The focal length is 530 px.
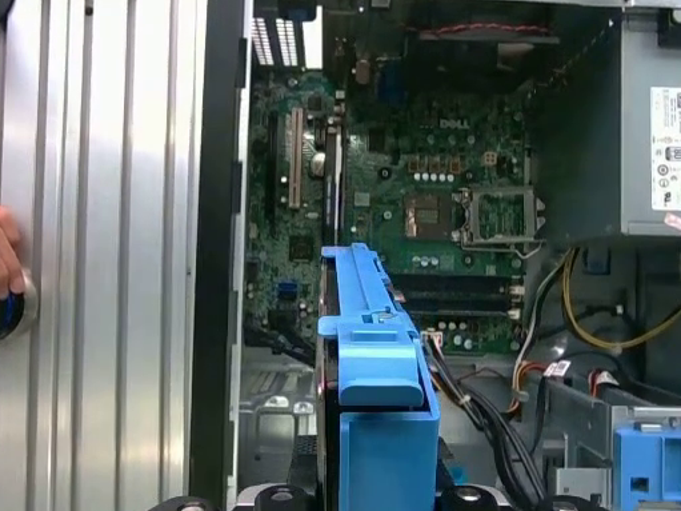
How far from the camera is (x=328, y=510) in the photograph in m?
0.12

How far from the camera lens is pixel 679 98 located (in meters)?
0.33

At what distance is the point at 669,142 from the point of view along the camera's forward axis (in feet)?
1.09

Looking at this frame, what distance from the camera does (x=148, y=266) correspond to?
477 millimetres

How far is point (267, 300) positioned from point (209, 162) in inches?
7.06

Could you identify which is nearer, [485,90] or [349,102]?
[485,90]

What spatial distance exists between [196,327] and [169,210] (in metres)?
0.21

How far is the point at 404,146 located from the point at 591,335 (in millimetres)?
237

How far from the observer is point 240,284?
31.1 centimetres

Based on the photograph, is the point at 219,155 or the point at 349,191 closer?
the point at 219,155

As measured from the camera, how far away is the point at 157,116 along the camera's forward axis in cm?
48.4

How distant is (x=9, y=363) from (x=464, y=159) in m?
0.45

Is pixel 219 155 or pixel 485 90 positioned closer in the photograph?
pixel 219 155

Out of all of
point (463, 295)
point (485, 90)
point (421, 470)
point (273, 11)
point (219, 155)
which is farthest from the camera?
point (463, 295)

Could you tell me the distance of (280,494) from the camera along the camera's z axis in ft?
0.38

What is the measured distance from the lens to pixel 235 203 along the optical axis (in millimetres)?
311

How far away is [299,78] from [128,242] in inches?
8.42

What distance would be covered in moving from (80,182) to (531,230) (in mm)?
402

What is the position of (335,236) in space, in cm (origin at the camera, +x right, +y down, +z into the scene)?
(-0.4, -1.4, 39.6)

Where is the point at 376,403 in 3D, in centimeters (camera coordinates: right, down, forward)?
(0.7, 3.0, 10.6)

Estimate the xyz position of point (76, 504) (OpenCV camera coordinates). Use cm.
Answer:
(-23.7, 22.4, 46.6)

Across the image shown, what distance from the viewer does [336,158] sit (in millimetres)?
397

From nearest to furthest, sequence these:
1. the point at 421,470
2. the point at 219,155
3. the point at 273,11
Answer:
the point at 421,470 → the point at 219,155 → the point at 273,11
